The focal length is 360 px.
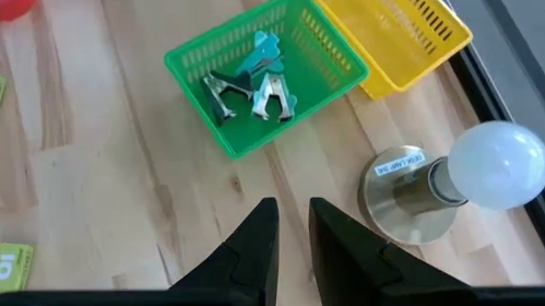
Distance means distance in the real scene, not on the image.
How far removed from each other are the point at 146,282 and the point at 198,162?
116 millimetres

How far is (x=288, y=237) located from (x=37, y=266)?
0.220 metres

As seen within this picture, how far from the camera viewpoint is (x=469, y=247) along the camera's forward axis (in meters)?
0.354

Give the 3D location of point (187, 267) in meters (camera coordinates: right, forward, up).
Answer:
(-0.076, 0.314, -0.102)

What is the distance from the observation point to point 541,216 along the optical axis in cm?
36.5

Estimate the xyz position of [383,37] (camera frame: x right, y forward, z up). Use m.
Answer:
(0.129, 0.414, 0.134)

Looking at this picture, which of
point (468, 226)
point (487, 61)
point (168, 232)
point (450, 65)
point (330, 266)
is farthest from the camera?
point (487, 61)

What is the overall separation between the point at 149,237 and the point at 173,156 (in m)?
0.078

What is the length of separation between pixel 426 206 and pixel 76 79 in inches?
13.78

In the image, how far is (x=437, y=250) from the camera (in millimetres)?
349

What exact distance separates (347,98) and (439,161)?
0.130 meters

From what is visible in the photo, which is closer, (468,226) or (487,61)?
(468,226)

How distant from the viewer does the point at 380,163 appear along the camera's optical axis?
13.69 inches

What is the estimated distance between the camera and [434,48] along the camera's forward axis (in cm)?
39.0

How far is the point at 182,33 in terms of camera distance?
1.245 ft

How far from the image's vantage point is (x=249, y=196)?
1.114 feet

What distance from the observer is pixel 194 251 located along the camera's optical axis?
0.318m

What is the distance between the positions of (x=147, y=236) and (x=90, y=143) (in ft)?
0.344

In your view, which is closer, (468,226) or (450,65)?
(468,226)

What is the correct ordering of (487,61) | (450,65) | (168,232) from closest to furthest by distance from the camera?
(168,232), (450,65), (487,61)

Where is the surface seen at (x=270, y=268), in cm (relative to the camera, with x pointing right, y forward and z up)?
(0.0, 6.9, -2.2)

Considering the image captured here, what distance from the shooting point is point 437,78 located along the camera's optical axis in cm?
41.0
